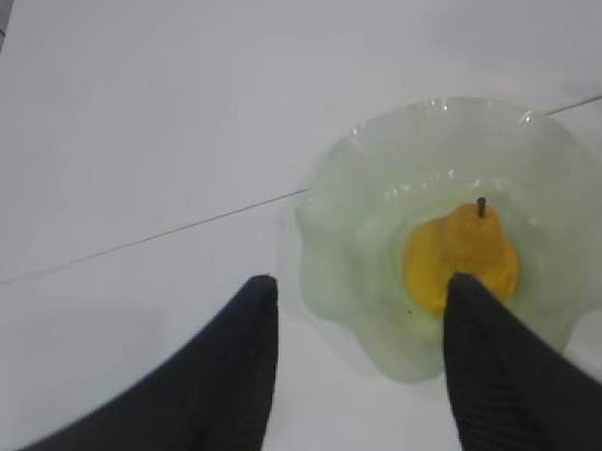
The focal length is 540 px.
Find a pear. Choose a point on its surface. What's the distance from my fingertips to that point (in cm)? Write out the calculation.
Where the fingertips would meet: at (360, 313), depth ≈ 12.0 cm
Pear: at (461, 257), depth ≈ 32.5 cm
Ahead = object depth - fingertip depth = 32.5 - 12.0 = 20.5 cm
Right of the fingertips ≈ 6.5 cm
Down from the fingertips ≈ 2.0 cm
Distance = sqrt(ahead^2 + right^2 + down^2) = sqrt(20.5^2 + 6.5^2 + 2.0^2) = 21.6 cm
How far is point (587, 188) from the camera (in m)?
0.370
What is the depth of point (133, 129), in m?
0.565
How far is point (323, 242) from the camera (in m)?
0.389
